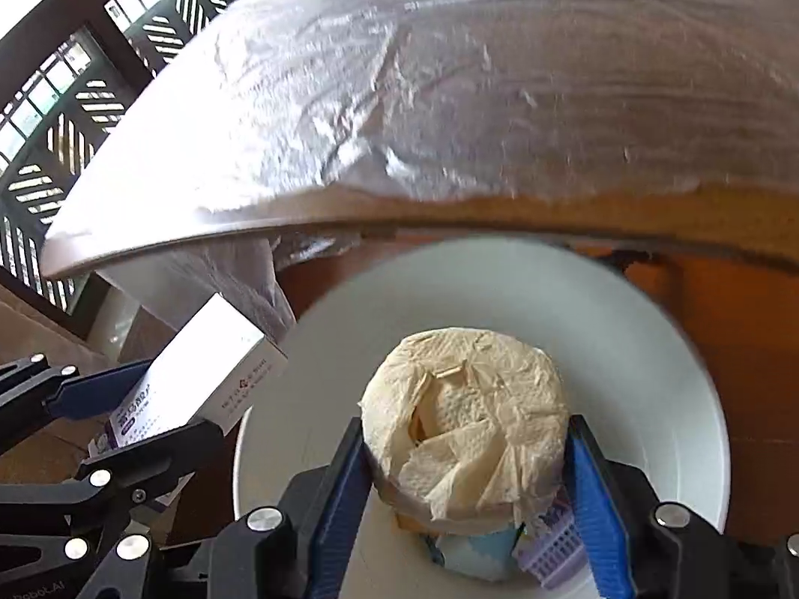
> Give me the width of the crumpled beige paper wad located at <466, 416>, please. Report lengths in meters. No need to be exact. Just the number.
0.05
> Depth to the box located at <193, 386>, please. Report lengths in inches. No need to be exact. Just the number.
6
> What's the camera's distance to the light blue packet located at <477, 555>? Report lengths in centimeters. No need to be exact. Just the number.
38
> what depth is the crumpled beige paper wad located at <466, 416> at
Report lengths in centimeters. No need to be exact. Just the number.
11
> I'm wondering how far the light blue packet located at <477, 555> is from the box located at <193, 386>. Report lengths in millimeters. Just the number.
321
